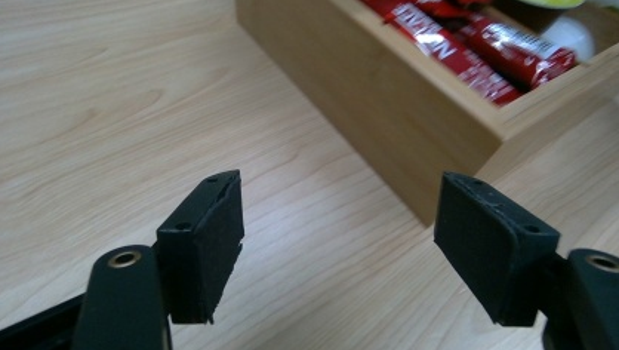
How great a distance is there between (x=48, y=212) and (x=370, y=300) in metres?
0.166

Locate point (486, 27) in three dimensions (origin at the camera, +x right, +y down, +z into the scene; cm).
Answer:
(9.3, -7.8, 16.8)

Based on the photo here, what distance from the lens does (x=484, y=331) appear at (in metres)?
0.150

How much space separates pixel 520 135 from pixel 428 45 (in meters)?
0.057

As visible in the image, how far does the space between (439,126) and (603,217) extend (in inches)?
5.60

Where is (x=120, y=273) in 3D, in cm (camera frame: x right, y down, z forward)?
(-3.6, 1.9, 6.0)

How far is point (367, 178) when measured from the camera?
19.4 centimetres

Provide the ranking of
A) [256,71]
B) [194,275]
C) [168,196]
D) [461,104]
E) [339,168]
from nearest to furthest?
1. [194,275]
2. [461,104]
3. [168,196]
4. [339,168]
5. [256,71]

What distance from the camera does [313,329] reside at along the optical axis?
143 millimetres

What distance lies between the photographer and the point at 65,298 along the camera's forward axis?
14.0 cm

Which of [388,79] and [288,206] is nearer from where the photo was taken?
[388,79]

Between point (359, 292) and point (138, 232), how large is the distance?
113 millimetres

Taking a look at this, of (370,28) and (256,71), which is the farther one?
(256,71)

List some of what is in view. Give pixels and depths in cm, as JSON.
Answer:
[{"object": "glossy red sachet", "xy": [468, 57], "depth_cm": 14.7}]

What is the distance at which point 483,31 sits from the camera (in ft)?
0.550

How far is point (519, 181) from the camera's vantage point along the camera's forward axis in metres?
0.204

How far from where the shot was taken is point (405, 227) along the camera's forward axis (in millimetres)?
177

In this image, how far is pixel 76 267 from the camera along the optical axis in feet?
0.484
